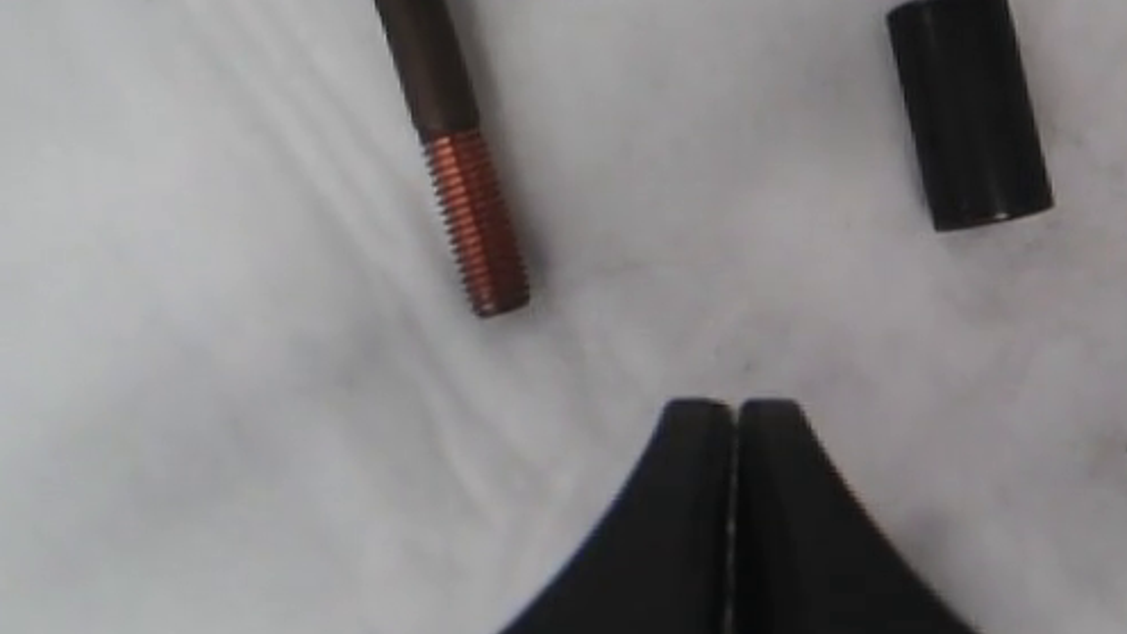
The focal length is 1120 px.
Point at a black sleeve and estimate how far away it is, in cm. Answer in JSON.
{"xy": [971, 107], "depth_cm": 16.1}
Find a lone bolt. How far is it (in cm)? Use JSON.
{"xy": [419, 60], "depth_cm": 16.1}
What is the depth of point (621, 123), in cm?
17.2
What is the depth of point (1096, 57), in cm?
17.6
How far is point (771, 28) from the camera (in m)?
0.174
